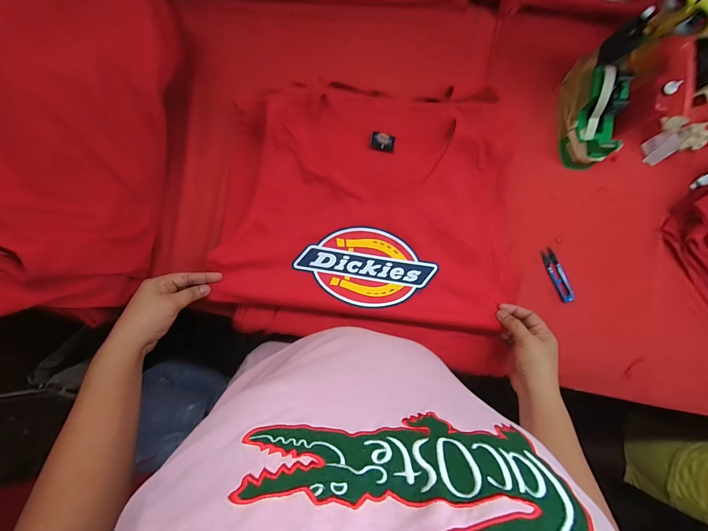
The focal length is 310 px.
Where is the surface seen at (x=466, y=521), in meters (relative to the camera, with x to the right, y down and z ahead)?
(0.058, 0.132, 0.159)

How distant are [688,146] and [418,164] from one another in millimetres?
445

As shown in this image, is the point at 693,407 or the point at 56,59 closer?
the point at 56,59

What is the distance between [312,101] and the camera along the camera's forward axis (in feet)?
1.644

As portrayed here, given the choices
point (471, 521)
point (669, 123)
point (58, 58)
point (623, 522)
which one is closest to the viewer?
point (471, 521)

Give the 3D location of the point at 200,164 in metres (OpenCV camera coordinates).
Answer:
(-0.276, -0.181, 0.554)

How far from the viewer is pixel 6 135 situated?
394 mm

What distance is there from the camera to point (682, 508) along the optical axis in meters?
0.680

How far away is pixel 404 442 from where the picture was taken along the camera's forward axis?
202mm

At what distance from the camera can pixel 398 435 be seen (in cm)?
20.6

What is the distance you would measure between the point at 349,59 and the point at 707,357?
0.871 metres

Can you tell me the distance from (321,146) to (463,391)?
0.417 meters

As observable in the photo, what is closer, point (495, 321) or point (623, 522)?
point (495, 321)

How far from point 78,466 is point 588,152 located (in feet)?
2.649

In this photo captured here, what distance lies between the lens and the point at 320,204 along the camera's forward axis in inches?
20.69

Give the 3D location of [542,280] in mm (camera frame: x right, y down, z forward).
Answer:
(337, 26, 552)

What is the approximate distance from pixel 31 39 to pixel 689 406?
3.722 ft

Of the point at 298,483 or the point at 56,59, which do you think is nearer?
the point at 298,483

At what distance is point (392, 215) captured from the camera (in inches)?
20.84

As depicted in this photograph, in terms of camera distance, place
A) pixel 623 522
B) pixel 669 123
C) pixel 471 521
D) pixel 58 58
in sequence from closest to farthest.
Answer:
pixel 471 521, pixel 58 58, pixel 669 123, pixel 623 522

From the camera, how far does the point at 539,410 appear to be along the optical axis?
1.370 ft

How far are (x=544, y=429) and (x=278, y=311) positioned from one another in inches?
16.60

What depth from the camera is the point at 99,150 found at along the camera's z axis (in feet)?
1.439
